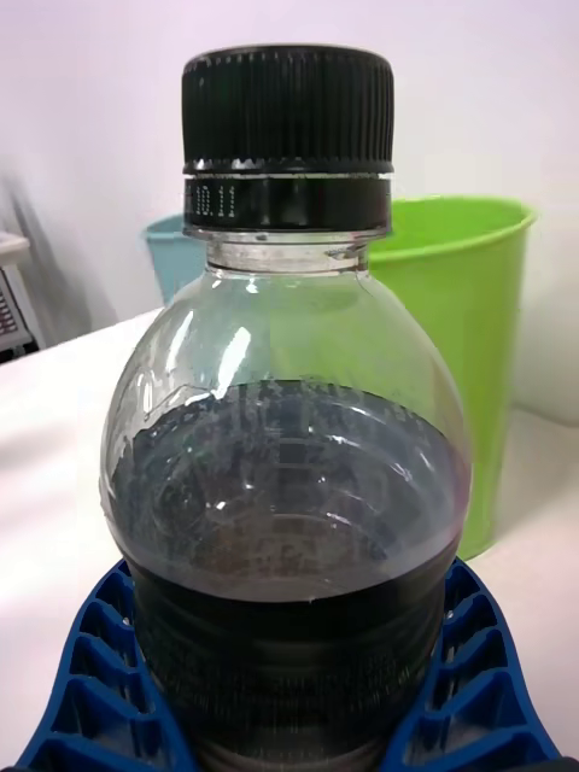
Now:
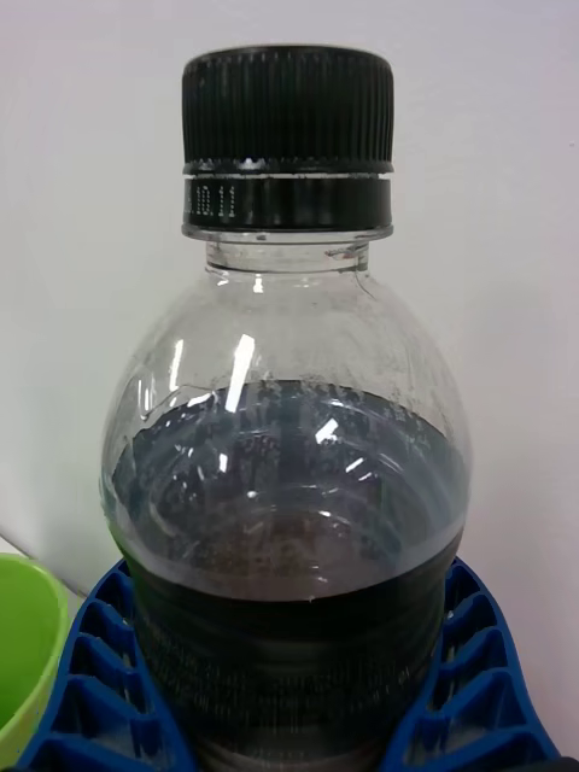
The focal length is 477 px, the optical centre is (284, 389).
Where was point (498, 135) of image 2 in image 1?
out of view
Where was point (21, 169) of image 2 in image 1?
out of view
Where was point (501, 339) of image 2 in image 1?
out of view
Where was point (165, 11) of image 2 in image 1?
out of view
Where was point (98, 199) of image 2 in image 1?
out of view
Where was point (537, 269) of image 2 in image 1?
out of view
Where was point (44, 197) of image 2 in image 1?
out of view
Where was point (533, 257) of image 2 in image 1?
out of view
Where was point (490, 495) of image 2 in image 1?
out of view
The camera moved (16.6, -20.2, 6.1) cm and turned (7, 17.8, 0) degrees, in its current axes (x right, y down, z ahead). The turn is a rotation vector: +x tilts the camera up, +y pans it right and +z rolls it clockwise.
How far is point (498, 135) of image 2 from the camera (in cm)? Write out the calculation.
Same point in image 1: out of view, so can't triangulate
Depth ≈ 18.2 cm
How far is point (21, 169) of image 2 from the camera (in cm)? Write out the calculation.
Same point in image 1: out of view, so can't triangulate
Depth ≈ 34.3 cm
